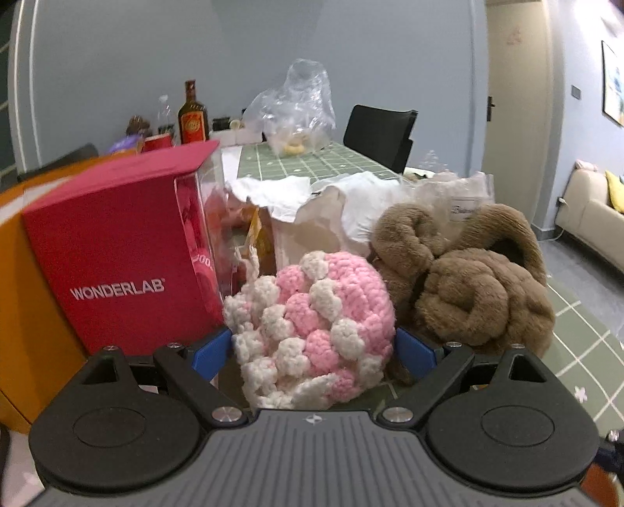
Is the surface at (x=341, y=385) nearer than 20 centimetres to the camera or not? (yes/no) yes
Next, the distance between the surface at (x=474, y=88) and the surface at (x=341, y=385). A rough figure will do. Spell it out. one hundred fifty-four centimetres
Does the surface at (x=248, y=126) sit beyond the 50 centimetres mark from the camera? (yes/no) yes
